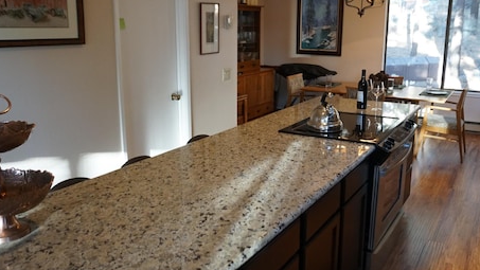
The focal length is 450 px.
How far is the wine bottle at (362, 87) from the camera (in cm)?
351.2
